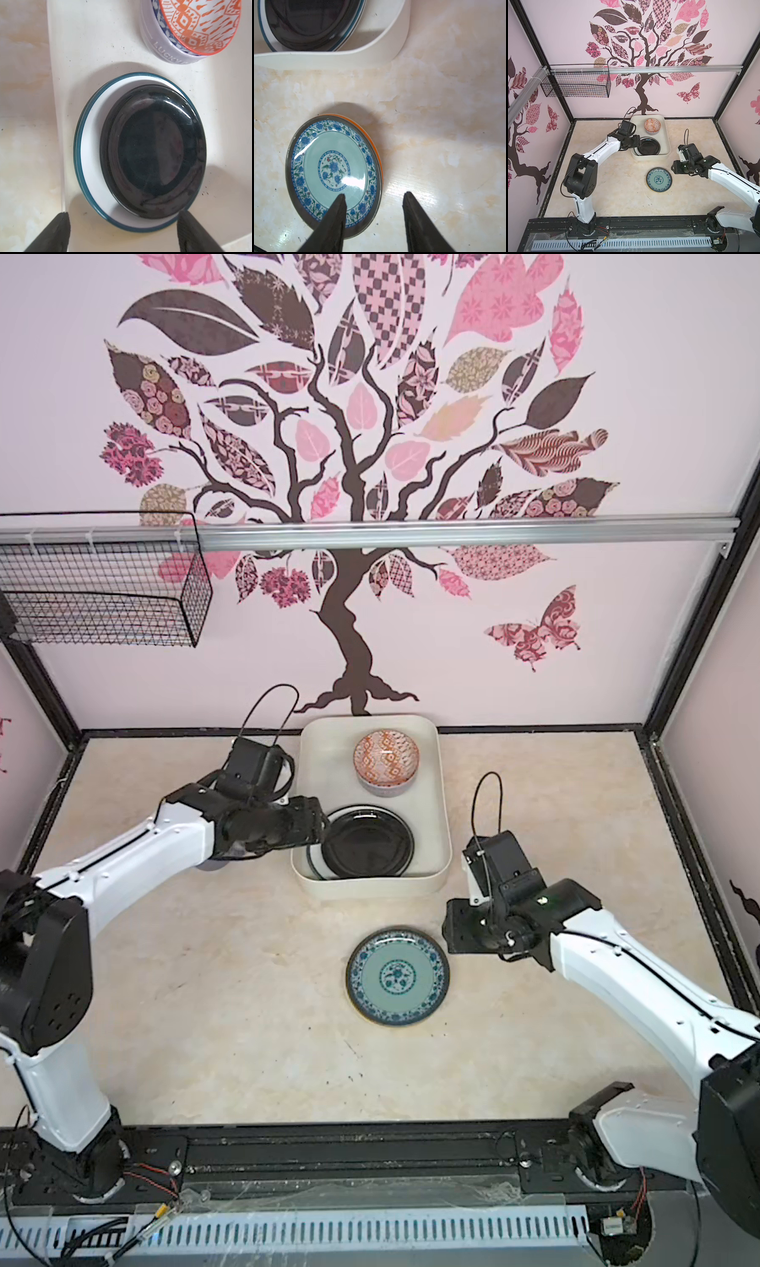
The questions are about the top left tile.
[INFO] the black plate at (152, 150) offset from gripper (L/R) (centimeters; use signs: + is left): -4.3
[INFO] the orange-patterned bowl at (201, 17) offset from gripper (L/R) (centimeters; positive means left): -11.5
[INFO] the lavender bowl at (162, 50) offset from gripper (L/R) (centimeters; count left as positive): -5.2
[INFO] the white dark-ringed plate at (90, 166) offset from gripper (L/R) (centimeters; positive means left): +3.3
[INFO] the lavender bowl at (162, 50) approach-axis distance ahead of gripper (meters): 0.156
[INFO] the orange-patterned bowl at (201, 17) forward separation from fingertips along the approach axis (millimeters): 211
